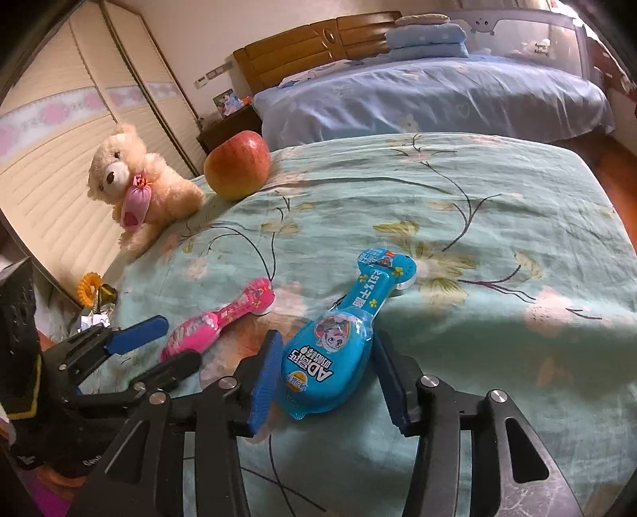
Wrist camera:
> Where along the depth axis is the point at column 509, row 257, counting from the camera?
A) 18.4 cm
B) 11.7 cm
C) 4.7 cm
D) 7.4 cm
B)
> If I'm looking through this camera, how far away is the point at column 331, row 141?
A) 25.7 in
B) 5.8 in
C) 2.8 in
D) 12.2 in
D)
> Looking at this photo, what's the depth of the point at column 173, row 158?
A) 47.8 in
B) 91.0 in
A)
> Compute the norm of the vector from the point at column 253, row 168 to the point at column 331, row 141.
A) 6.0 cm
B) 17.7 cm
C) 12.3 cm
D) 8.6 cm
C)
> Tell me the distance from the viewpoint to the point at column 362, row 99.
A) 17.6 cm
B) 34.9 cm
B)
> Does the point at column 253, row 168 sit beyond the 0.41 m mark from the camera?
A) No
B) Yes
A)
